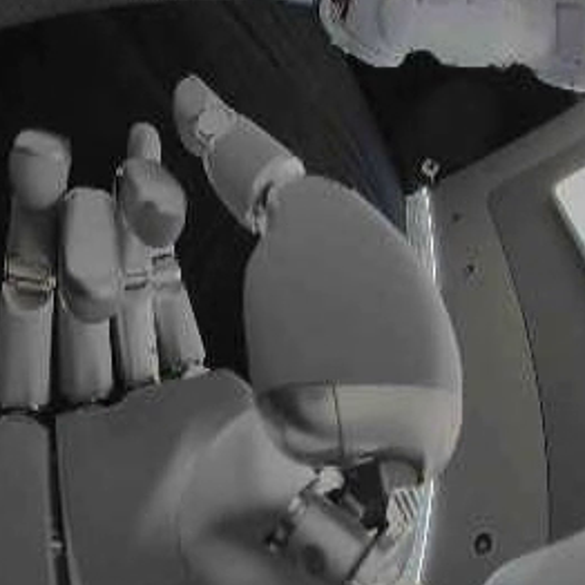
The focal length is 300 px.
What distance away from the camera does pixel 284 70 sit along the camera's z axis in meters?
1.573

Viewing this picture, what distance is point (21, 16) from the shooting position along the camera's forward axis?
155 mm

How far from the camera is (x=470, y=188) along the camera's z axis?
3140 millimetres

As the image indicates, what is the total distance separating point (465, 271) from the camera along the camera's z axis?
2892 millimetres

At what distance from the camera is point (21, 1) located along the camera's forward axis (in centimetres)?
14.0

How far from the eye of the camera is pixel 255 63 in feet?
4.385

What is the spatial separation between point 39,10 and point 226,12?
1.281 meters

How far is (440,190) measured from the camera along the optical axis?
340.9 cm

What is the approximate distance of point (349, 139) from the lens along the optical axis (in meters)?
2.368

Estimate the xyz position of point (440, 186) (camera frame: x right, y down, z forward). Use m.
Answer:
(1.837, -0.910, 3.436)

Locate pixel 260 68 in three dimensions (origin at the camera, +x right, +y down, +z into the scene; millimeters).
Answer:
(-130, -914, 1365)

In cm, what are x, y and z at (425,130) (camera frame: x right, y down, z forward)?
(154.0, -131.6, 305.6)

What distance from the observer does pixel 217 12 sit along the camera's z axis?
107.9 cm
